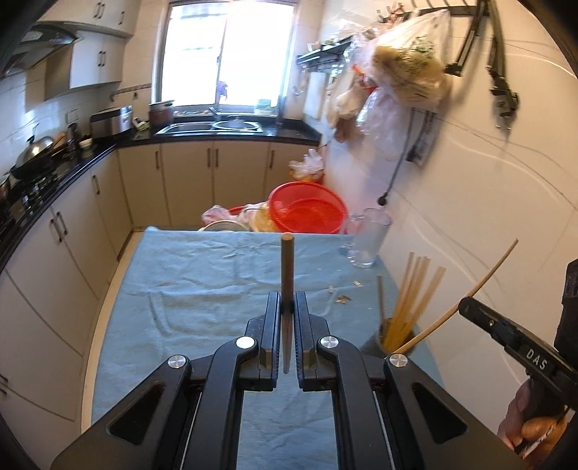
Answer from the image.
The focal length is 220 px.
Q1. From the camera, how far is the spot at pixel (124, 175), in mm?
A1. approximately 1225mm

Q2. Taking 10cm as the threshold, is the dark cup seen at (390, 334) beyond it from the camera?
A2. yep

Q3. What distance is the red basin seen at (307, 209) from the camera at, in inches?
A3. approximately 41.3in

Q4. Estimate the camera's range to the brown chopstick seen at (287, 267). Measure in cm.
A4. approximately 10.3cm

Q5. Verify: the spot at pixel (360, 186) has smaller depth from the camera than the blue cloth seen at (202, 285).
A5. nope

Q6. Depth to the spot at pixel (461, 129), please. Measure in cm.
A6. approximately 39.5cm

